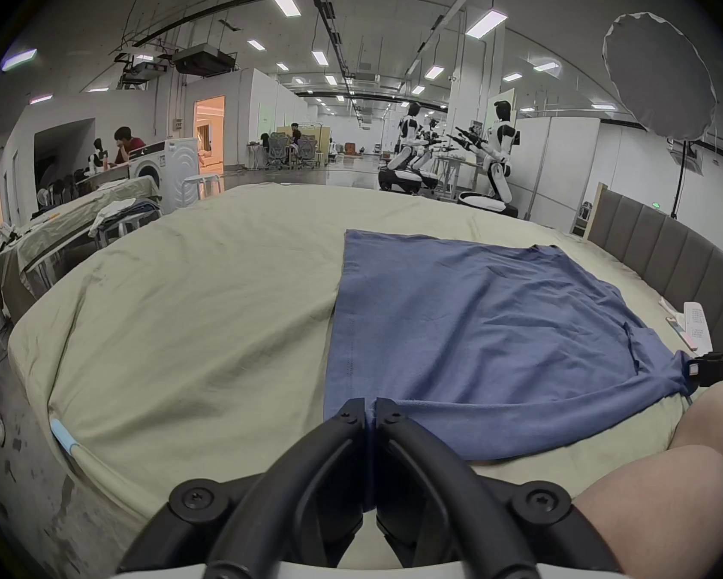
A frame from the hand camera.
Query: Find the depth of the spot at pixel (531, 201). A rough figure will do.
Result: approximately 298 centimetres
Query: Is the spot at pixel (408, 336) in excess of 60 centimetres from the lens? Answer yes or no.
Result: no
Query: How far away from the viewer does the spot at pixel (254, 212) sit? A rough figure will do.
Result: approximately 60 centimetres
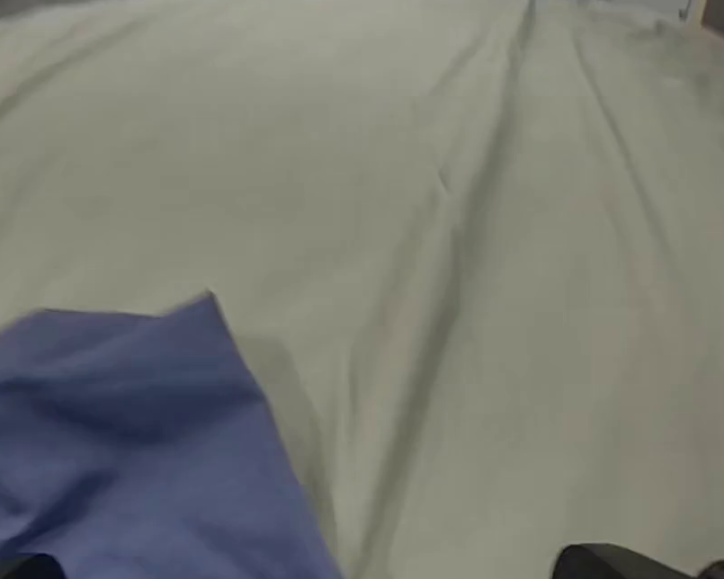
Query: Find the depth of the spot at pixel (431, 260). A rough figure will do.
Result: approximately 23 centimetres
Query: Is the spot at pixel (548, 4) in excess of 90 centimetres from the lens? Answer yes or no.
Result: no
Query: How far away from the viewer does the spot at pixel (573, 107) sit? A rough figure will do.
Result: approximately 37 centimetres
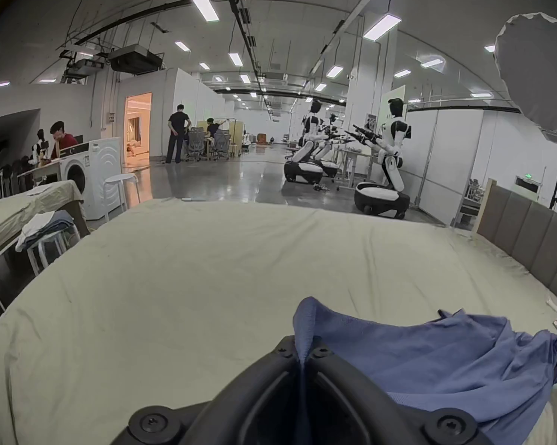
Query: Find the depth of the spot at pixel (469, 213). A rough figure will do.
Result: approximately 298 centimetres
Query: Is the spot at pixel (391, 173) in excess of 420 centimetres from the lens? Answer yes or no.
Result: no
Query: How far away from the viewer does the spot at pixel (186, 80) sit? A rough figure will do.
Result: approximately 599 centimetres
